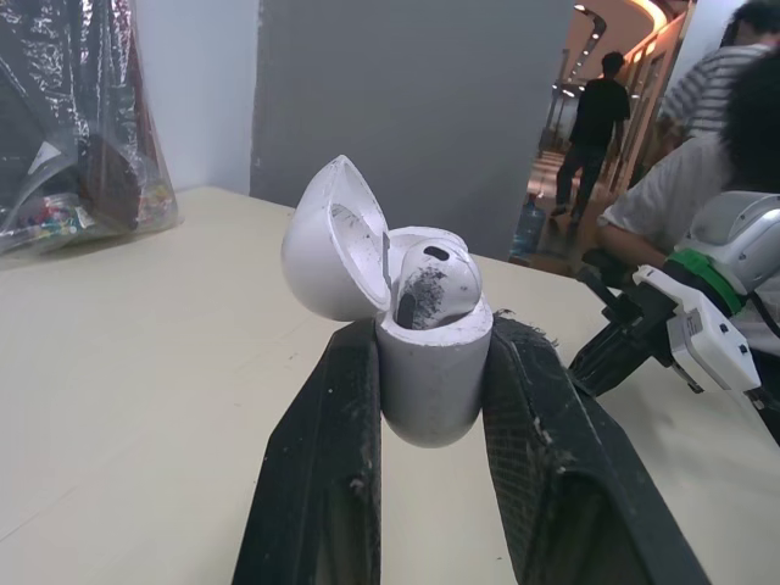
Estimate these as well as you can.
the hinged lid aperture needed: 1.9cm
